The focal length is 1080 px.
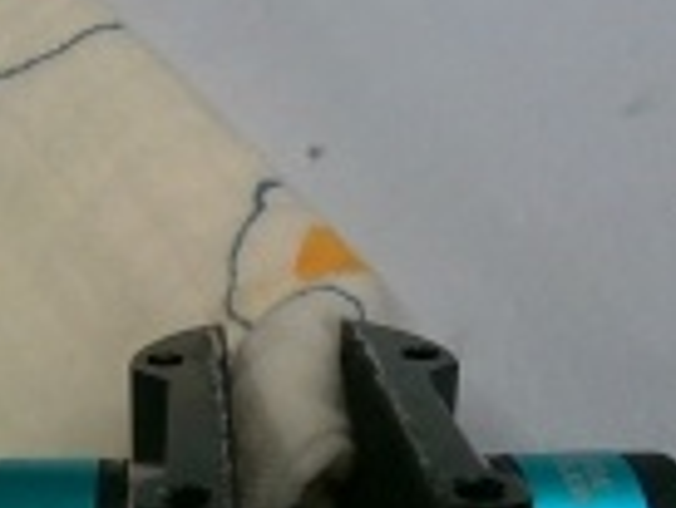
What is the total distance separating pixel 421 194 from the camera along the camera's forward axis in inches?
5.14

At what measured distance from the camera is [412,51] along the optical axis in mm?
143

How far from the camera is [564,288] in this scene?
0.122 m

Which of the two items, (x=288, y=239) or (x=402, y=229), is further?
(x=402, y=229)

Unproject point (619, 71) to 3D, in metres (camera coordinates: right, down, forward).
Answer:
(0.032, -0.021, 0.137)

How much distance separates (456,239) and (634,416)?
2.8cm

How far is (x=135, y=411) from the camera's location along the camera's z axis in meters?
0.089

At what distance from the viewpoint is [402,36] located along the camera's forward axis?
144 millimetres

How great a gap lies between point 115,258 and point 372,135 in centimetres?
4.3

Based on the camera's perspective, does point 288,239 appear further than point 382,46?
No

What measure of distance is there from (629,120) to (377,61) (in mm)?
31

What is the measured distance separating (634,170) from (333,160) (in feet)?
0.113

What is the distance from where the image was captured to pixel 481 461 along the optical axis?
0.249 ft

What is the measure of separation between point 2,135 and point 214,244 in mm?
31

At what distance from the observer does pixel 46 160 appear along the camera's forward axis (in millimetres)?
114

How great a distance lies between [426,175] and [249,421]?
0.049 m

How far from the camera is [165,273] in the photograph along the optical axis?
10.4 cm

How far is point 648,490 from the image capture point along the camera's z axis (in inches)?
3.11

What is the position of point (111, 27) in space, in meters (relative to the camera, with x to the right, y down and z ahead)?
(-0.027, -0.026, 0.126)

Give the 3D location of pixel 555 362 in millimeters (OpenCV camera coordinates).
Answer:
(22, 12, 117)
